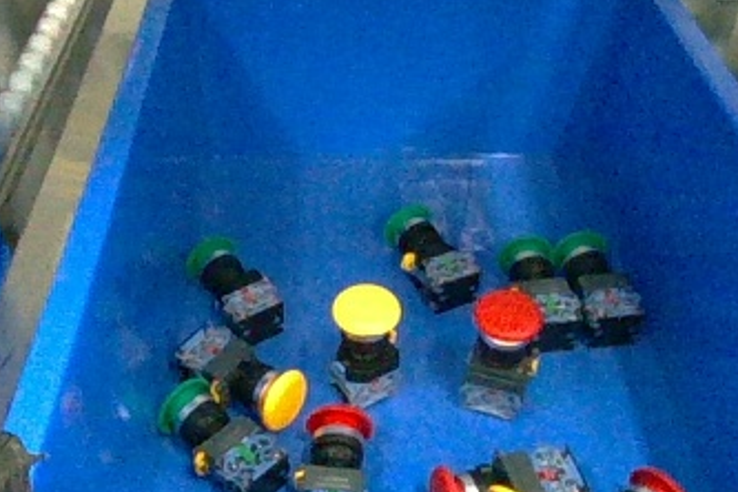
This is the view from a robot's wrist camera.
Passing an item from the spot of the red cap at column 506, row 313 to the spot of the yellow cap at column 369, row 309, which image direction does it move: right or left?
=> Left.
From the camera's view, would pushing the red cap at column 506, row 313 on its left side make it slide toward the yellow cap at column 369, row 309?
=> No.
